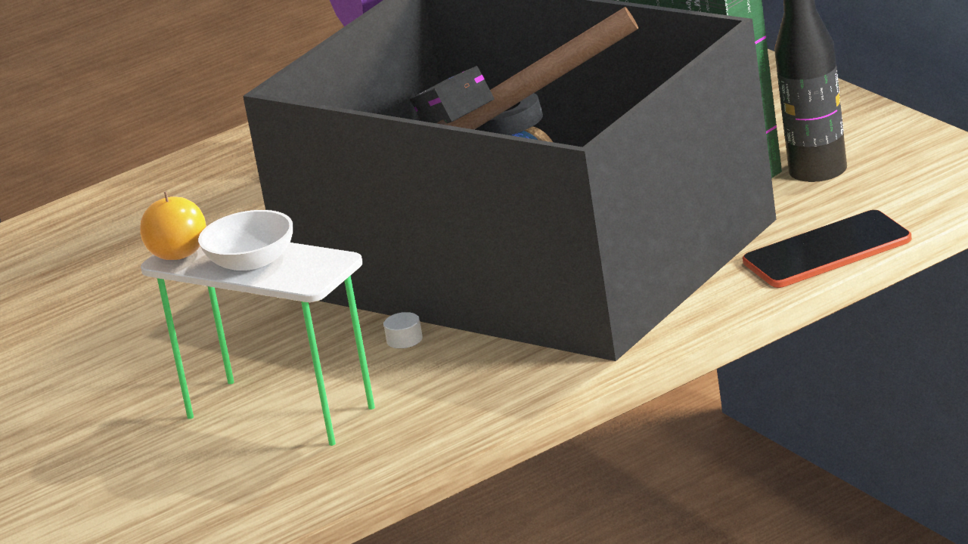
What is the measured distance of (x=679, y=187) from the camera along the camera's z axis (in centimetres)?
318.4

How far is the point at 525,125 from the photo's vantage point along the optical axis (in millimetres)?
3302

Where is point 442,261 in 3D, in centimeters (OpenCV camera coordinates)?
(-4.0, -1.0, 321.0)

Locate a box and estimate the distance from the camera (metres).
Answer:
(453,97), 3.253 metres

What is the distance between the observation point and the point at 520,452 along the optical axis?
3.053 m

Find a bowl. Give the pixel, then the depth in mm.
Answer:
[246,239], 3095 mm

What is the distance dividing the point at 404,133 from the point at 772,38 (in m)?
0.844

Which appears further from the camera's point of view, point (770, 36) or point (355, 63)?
point (770, 36)

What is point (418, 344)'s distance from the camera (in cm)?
322.6

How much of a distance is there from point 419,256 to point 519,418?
0.234 m

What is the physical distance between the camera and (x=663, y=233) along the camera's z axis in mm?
3173

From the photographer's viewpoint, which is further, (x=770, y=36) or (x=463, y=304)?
(x=770, y=36)

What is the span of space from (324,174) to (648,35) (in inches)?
13.98

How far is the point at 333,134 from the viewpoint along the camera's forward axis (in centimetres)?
321.4

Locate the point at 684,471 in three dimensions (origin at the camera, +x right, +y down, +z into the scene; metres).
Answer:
(0.250, 0.249, 4.197)

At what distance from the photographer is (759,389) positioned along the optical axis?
4.209 m

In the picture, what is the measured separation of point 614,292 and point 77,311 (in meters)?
0.600

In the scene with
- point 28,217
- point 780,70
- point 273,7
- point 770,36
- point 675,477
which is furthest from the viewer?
point 273,7

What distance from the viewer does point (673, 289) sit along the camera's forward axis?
3.204 meters
